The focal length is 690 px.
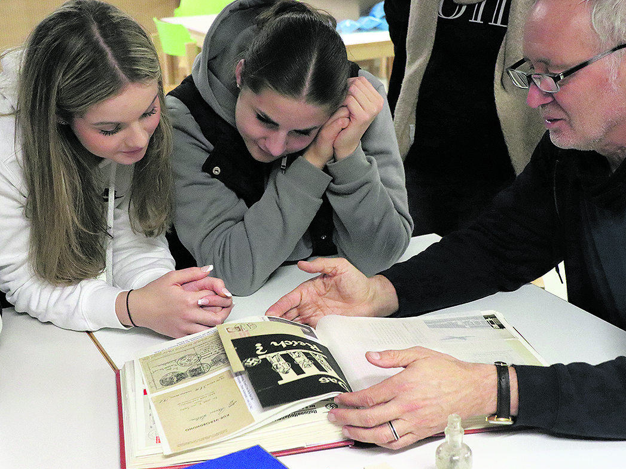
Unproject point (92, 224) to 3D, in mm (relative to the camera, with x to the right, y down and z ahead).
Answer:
(-452, -21, 1406)

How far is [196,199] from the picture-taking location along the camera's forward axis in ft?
5.01

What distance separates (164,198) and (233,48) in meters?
0.37

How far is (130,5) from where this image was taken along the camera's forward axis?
6.24m

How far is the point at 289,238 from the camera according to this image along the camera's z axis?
149 cm

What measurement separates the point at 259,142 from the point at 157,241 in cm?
32

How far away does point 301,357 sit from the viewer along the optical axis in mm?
1054

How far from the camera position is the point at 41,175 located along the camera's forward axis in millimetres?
1281

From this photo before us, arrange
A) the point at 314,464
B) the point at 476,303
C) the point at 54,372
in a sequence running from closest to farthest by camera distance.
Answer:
the point at 314,464 < the point at 54,372 < the point at 476,303

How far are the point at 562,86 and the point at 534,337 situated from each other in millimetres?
455

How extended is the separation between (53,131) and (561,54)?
0.92 meters

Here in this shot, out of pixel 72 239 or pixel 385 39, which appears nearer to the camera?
pixel 72 239

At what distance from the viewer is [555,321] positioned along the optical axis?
1.31m

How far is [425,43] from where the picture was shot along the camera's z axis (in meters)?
2.08

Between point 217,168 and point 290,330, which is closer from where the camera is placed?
point 290,330

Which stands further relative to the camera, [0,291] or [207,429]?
[0,291]

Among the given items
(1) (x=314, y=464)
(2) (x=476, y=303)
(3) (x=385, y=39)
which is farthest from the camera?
(3) (x=385, y=39)

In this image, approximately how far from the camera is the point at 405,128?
85.1 inches

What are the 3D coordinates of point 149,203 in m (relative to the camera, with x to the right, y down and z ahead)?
(-0.35, -0.07, 1.45)

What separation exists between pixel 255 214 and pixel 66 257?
408 millimetres

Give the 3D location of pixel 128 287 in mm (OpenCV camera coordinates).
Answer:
(-388, 110, 1442)

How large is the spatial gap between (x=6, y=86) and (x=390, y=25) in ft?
4.70

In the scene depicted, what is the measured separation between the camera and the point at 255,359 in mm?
1030
